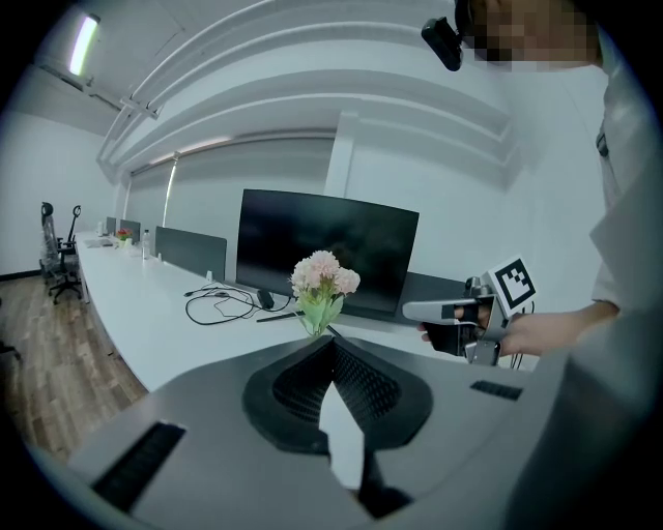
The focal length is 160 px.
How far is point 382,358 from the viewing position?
0.251 ft

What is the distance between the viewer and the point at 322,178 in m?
0.857

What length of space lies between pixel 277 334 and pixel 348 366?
0.451 meters

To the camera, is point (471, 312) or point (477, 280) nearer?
point (471, 312)

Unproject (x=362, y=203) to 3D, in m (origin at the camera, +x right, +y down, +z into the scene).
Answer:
(0.093, -0.186, 0.457)

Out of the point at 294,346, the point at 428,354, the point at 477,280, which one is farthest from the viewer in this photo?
the point at 428,354

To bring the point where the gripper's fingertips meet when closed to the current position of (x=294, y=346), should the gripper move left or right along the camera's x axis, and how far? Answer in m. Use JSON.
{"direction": "left", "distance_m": 0.031}

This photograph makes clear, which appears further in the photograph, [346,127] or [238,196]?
[238,196]

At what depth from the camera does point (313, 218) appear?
1.574 feet

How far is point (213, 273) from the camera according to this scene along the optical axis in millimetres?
729

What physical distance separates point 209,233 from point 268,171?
633 millimetres

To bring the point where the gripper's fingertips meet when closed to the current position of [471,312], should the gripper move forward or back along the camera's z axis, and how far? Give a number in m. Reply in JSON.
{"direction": "forward", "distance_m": 0.055}

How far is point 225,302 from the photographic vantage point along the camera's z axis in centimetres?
57.0

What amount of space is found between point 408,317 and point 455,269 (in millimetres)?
663

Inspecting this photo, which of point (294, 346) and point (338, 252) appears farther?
point (338, 252)

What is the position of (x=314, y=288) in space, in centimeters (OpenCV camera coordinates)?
(-3.3, 4.7, 29.6)

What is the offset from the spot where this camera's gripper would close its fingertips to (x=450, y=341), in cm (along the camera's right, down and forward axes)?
(18.1, 7.0, 8.9)

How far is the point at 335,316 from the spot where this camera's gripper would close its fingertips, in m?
0.178

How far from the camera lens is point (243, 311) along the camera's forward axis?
0.554 metres

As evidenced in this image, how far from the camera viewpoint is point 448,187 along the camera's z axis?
611 millimetres

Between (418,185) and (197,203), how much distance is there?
1.528m

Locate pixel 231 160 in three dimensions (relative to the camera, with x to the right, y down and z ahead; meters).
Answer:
(-0.738, -0.762, 0.916)

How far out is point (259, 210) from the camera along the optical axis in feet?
1.617

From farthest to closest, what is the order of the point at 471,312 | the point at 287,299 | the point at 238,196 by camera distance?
the point at 238,196 > the point at 287,299 > the point at 471,312

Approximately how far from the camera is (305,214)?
0.480 meters

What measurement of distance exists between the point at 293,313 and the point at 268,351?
0.532m

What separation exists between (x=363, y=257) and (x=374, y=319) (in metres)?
0.328
